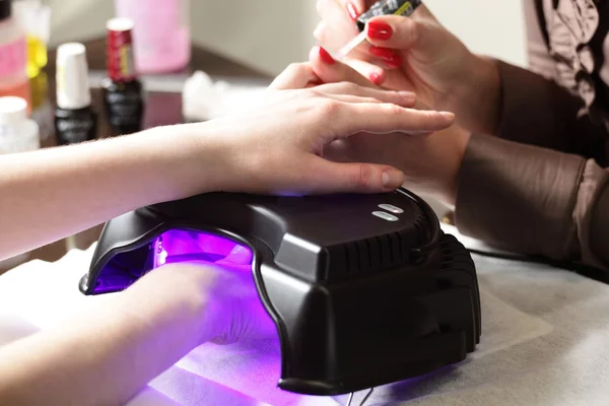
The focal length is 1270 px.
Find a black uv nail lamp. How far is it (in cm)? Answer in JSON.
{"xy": [320, 277], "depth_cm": 62.5}
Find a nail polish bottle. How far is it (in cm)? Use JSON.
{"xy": [122, 79], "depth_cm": 98.9}
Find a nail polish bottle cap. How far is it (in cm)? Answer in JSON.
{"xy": [72, 77], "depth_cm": 92.5}
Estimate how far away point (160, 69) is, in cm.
112.9
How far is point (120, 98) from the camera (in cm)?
98.2
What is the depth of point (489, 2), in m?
1.067
